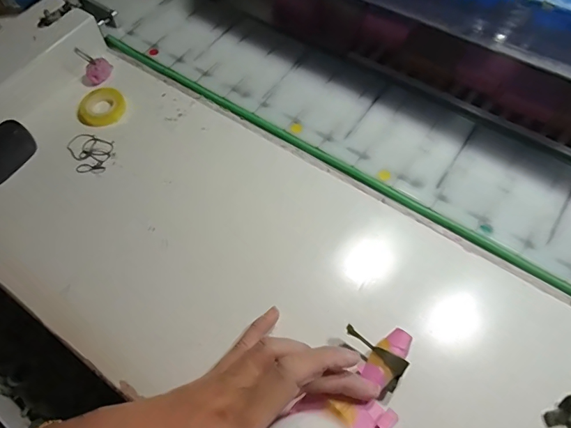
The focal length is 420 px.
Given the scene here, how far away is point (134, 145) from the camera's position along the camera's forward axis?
422 mm

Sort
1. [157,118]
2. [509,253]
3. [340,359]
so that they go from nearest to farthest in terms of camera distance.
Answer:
1. [340,359]
2. [509,253]
3. [157,118]

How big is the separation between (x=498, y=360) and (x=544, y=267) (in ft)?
1.66

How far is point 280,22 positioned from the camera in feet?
1.62

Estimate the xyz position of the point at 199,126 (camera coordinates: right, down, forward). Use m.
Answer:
(-0.089, -0.090, 0.431)

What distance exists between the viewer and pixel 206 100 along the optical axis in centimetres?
44.3

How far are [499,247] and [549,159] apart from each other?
0.11 metres

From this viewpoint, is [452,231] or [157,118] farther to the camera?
[157,118]

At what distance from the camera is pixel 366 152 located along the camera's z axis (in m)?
0.40

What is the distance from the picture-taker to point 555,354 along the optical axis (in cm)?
72.7

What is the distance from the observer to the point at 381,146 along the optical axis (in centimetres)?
40.6

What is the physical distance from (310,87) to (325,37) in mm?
78

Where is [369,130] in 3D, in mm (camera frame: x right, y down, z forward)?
(80, -81, 417)

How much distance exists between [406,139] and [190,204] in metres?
0.23

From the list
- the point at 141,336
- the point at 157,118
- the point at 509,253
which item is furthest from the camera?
the point at 141,336

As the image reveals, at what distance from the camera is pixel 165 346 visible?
0.52 meters

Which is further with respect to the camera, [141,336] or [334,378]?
[141,336]

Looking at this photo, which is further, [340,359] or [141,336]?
[141,336]

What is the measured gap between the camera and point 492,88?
1.444 ft

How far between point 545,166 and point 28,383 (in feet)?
1.72

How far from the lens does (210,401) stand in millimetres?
256

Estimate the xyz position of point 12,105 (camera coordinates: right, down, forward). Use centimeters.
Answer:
(-27.9, -11.1, 41.7)

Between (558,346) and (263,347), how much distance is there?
648 mm
